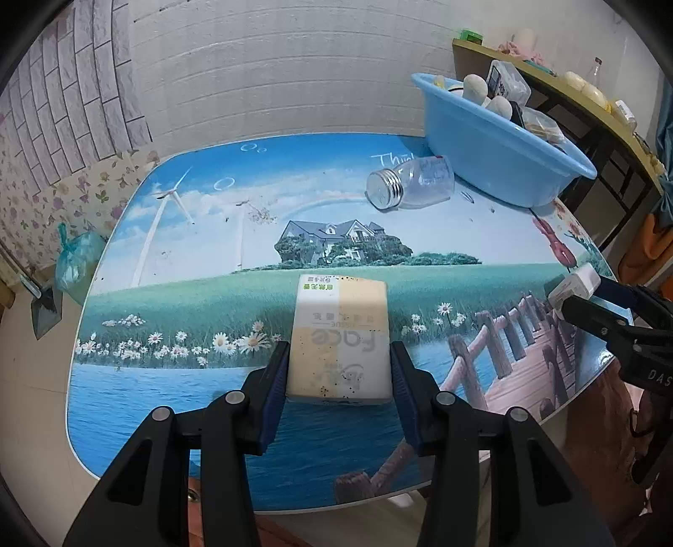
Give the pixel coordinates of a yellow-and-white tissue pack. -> column 342, row 342
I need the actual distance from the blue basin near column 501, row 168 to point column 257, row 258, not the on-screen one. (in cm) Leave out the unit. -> 23.3
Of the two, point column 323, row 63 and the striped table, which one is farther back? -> Not in view
